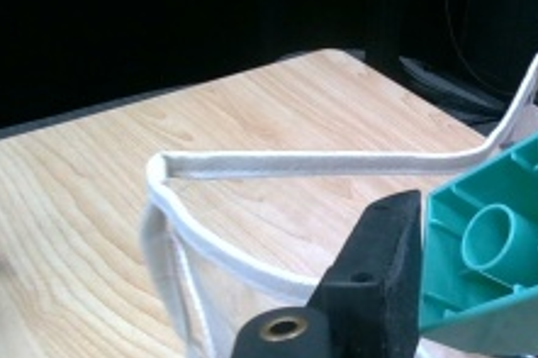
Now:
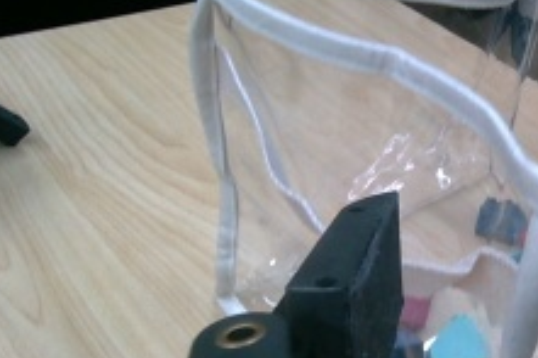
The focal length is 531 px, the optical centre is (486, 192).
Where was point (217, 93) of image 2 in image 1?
[175, 277]
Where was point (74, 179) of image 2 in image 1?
[40, 311]
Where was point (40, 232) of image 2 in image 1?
out of view
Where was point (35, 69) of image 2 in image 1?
[7, 181]
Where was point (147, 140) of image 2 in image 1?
[120, 258]
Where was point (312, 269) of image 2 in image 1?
on the gripper
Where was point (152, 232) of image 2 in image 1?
out of view
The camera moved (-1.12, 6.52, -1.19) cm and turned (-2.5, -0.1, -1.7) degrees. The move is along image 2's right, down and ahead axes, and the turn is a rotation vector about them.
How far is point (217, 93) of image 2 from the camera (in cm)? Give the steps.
Match in image 1: (175, 277)
Lens distortion: small
Corrected for the turn = (175, 277) rotated by (2.5, 0.1, 1.7) degrees = (176, 244)
Shift in y = 244 - 93 = 151 px
Pixels from centre = 244 - 192 = 52 px
Depth = (focal length · move down - pixels from centre · move ahead) / shift = (531 · 6.52 - 52 · (-1.19)) / 151 = (3462.12 - (-61.88)) / 151 = 3524 / 151 = 23.3 cm
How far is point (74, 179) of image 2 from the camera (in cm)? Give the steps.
Match in image 1: (40, 311)
Lens distortion: small
Corrected for the turn = (40, 311) rotated by (2.5, 0.1, 1.7) degrees = (42, 274)
Shift in y = 274 - 179 = 95 px
Pixels from centre = 274 - 192 = 82 px
Depth = (focal length · move down - pixels from centre · move ahead) / shift = (531 · 6.52 - 82 · (-1.19)) / 95 = (3462.12 - (-97.58)) / 95 = 3559.7 / 95 = 37.5 cm
